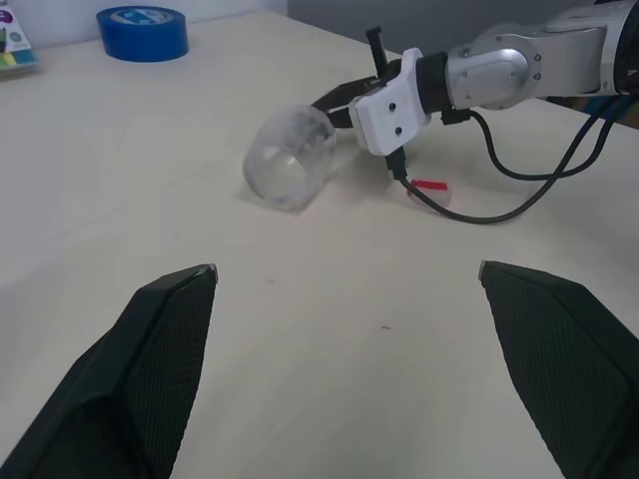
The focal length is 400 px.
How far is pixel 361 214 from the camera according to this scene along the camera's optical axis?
13.38 inches

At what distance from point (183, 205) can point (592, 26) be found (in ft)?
1.063

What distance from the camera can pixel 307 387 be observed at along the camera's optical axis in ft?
0.722

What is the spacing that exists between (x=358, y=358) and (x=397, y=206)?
0.527ft

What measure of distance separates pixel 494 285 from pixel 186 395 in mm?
76

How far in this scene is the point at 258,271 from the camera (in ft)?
0.921

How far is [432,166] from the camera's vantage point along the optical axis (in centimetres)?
40.3

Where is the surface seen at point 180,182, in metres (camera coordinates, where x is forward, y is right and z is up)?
(0.348, -0.123, 0.053)

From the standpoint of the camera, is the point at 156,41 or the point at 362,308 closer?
the point at 362,308

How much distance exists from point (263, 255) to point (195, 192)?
97 mm

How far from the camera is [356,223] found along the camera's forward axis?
33.1cm

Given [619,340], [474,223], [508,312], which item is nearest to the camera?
[619,340]

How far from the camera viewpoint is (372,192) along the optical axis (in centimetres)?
36.4

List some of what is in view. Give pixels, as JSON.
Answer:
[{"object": "wine glass", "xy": [293, 156]}]

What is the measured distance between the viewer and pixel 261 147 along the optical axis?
0.321 meters

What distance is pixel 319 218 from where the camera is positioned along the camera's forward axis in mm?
331

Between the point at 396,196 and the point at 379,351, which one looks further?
the point at 396,196

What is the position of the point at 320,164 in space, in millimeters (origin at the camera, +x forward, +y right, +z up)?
(336, 1, 67)
